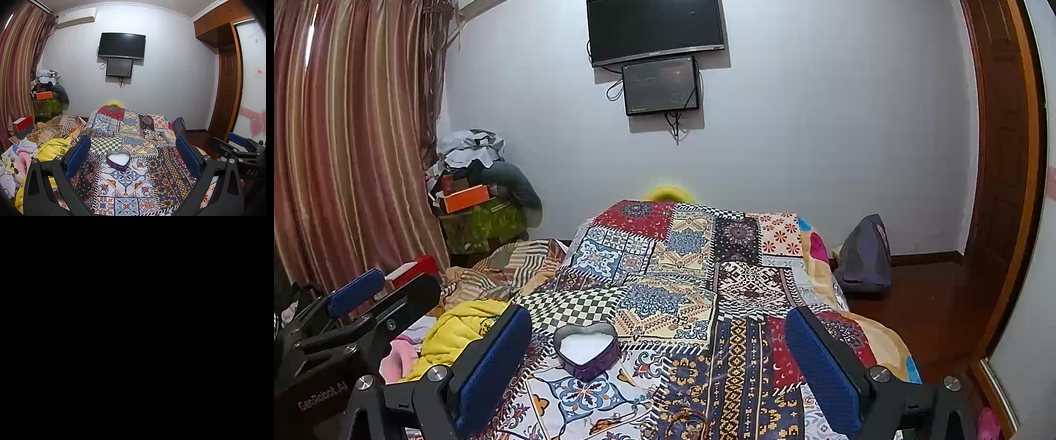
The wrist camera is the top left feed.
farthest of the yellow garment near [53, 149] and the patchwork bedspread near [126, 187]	the yellow garment
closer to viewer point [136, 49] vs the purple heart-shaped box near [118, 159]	the purple heart-shaped box near [118, 159]
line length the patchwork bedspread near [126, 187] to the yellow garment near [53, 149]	0.44 metres
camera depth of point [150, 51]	1.49 metres
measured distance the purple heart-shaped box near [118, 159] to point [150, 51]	1.63 metres
